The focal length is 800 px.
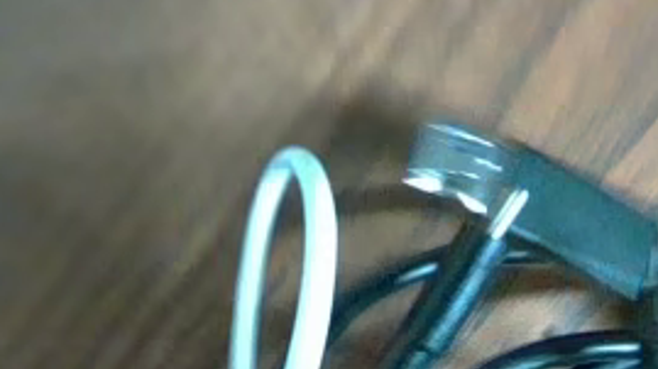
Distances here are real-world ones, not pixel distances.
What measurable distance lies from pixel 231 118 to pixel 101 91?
2.9cm

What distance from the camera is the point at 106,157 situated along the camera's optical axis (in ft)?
0.539

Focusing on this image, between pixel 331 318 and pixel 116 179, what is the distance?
5.3 cm

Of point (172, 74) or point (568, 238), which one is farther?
point (172, 74)

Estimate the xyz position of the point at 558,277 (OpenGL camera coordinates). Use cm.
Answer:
(4.3, -1.7, -15.6)

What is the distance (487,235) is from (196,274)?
0.189 feet

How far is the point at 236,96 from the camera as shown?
166mm

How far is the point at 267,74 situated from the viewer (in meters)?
0.166

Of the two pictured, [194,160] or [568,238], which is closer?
[568,238]

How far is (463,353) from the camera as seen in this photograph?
0.154 m

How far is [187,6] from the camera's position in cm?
17.0

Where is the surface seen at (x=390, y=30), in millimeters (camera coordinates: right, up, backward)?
(12, 32, -167)

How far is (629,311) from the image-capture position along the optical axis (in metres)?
0.154

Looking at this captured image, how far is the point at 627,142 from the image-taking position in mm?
161

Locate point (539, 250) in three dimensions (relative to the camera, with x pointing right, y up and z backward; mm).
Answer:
(36, -11, -143)

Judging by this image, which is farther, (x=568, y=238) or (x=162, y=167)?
(x=162, y=167)

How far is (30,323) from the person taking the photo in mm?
159

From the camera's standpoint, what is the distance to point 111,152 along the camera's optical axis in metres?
0.164

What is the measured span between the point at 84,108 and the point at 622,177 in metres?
0.110

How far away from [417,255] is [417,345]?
0.064 ft

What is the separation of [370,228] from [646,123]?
2.28 inches
